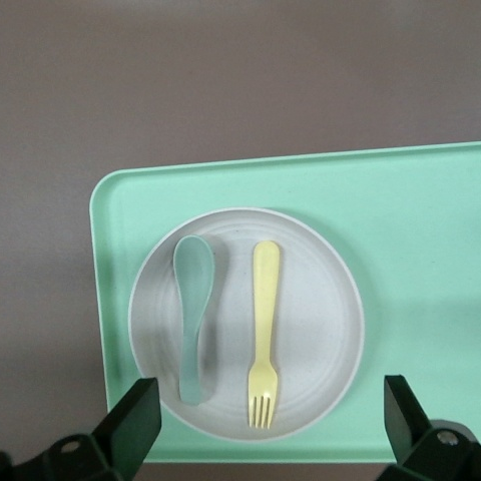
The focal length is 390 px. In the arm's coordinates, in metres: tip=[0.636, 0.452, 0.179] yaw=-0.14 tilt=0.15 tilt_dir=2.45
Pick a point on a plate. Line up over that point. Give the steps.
Plate: at (306, 302)
Where the gripper would land: (308, 303)
Error right in the picture ≈ -0.002 m
Error up in the picture ≈ 0.002 m
Picture right, in the arm's axes = (cos(yaw), sin(yaw)) = (cos(-0.14), sin(-0.14)) = (0.990, -0.140)
Picture up, in the arm's axes = (-sin(yaw), cos(yaw)) = (0.140, 0.990)
Move = error right × picture right + error up × picture up = -0.002 × (0.990, -0.140) + 0.002 × (0.140, 0.990) = (-0.002, 0.002) m
New position = tip + move = (0.636, 0.452) + (-0.002, 0.002) = (0.634, 0.454) m
Length of the move = √((-0.002)² + 0.002²) = 0.003 m
Lined up already (within 0.02 m)? 0.003 < 0.02, so yes
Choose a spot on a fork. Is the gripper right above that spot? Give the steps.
Fork: at (264, 332)
Where the gripper would land: (308, 303)
Error right in the picture ≈ -0.038 m
Error up in the picture ≈ -0.024 m
Picture right, in the arm's axes = (cos(yaw), sin(yaw)) = (cos(-0.14), sin(-0.14)) = (0.990, -0.140)
Picture up, in the arm's axes = (-sin(yaw), cos(yaw)) = (0.140, 0.990)
Move = error right × picture right + error up × picture up = -0.038 × (0.990, -0.140) + (-0.024) × (0.140, 0.990) = (-0.041, -0.018) m
New position = tip + move = (0.636, 0.452) + (-0.041, -0.018) = (0.595, 0.434) m
Length of the move = √((-0.041)² + (-0.018)²) = 0.045 m
Lined up (within 0.02 m)? 0.045 ≥ 0.02, so no
